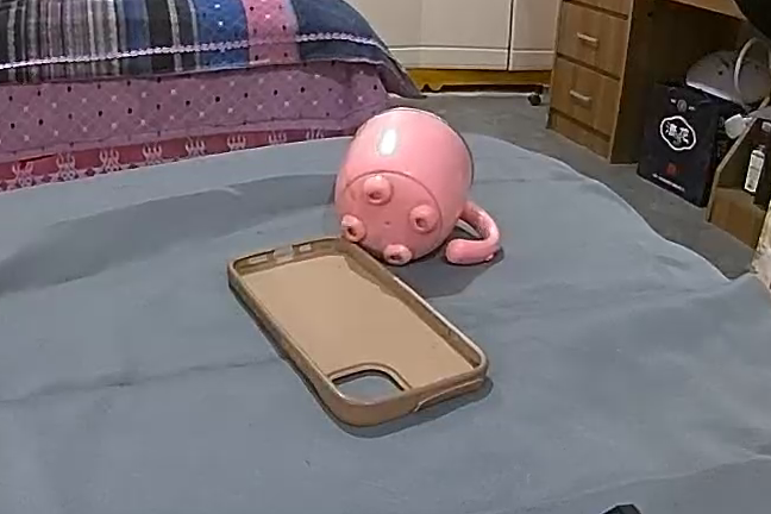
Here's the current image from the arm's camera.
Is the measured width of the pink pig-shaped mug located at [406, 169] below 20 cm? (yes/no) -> yes
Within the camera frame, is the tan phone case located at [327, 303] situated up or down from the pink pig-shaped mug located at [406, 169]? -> down
